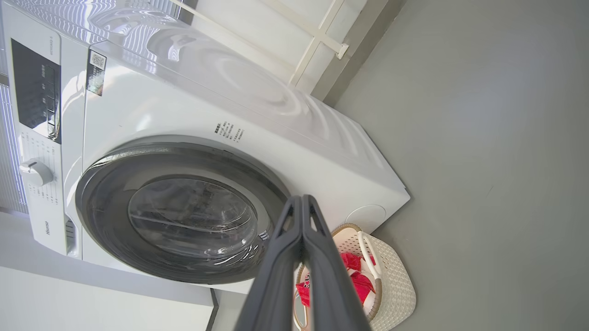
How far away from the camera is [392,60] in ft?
2.879

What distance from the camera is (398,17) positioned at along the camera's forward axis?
0.939 metres

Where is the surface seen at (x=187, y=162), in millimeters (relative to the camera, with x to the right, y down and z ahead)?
(-192, -41, 408)

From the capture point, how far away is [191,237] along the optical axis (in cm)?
64.7

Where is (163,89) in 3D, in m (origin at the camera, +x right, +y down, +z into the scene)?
(-0.213, -0.155, 0.365)

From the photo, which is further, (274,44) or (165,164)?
(274,44)

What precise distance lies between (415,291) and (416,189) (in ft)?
0.817

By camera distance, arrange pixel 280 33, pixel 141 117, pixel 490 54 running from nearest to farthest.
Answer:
pixel 141 117, pixel 490 54, pixel 280 33

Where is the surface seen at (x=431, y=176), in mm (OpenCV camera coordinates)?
(344, -21, 562)

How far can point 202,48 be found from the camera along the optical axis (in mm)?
582

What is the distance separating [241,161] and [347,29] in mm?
1179

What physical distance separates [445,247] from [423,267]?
6.7 cm

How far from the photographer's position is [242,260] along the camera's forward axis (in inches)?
26.18

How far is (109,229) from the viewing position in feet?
1.723

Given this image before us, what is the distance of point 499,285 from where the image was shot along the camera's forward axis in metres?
0.367

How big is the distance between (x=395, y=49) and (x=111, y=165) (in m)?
1.011

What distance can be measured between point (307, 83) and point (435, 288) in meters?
1.213

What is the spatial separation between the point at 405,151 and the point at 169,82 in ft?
2.022

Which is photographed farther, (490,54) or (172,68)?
(490,54)

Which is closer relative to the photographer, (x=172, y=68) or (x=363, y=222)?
(x=172, y=68)

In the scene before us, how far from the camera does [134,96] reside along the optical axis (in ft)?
1.200

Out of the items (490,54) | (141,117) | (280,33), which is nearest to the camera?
(141,117)

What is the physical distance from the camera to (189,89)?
0.390 meters
